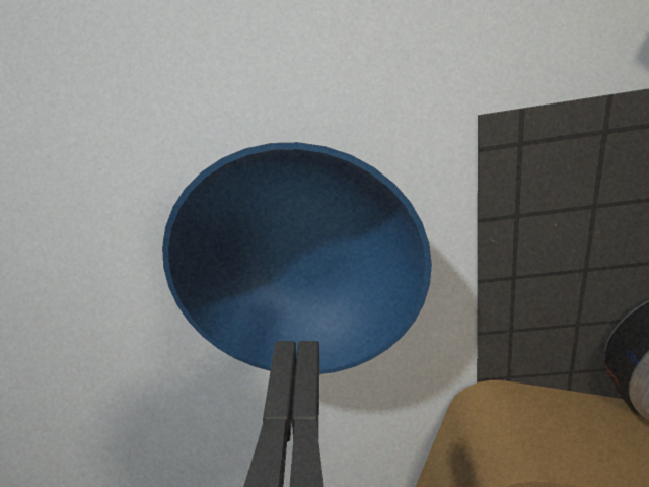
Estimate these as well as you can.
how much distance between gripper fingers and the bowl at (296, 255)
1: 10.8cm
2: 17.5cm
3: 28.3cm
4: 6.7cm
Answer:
1
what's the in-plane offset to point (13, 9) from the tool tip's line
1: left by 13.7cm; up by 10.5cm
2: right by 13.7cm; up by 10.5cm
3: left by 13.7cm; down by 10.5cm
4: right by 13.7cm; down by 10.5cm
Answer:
1
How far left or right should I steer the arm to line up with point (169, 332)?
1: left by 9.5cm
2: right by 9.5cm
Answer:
1
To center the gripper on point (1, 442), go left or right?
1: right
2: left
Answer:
2
